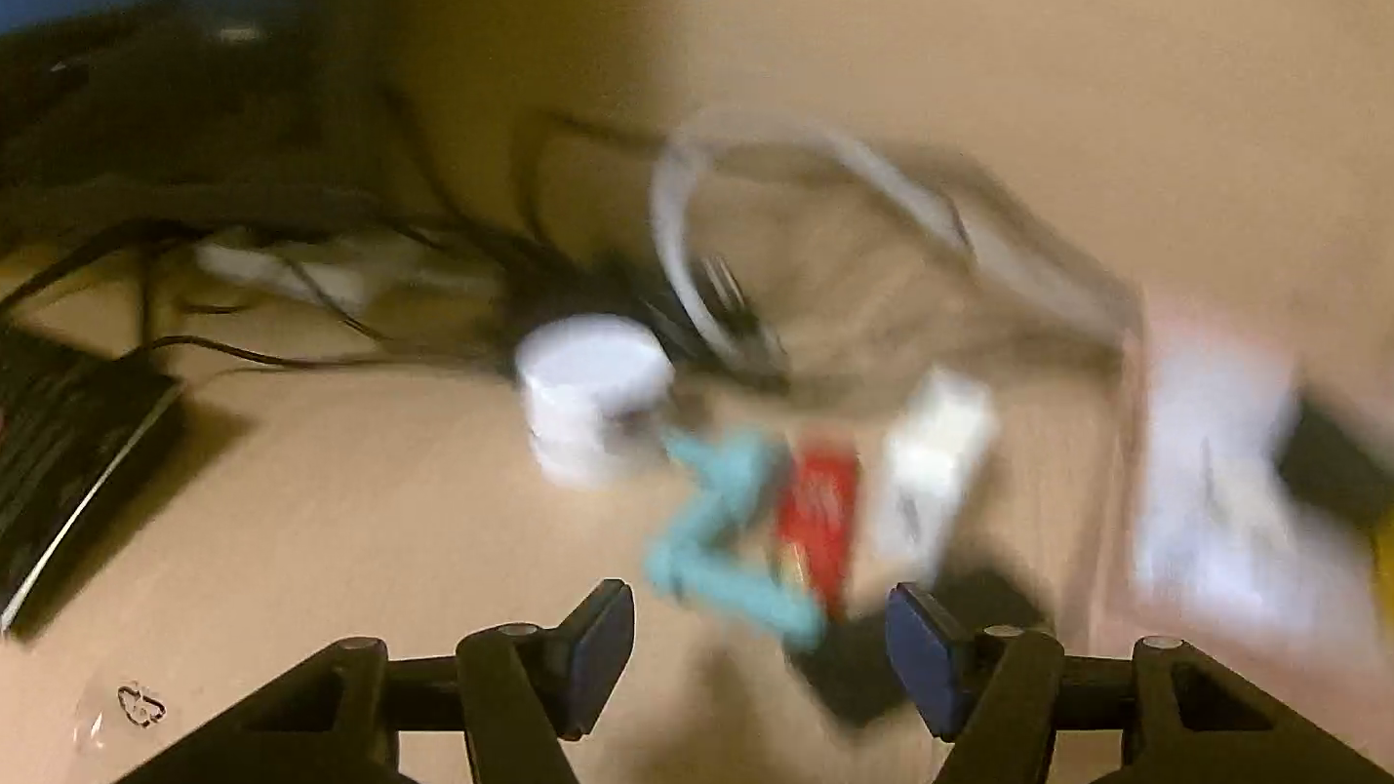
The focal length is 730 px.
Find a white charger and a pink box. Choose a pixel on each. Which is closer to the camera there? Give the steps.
White charger: pixel (929, 458), depth ≈ 21.0 cm
Pink box: pixel (1232, 477), depth ≈ 25.3 cm
Compare the depths: 21.0 < 25.3
Closer to the camera: white charger
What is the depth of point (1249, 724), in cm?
6.5
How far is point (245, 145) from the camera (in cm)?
22.6
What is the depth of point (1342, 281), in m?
0.27
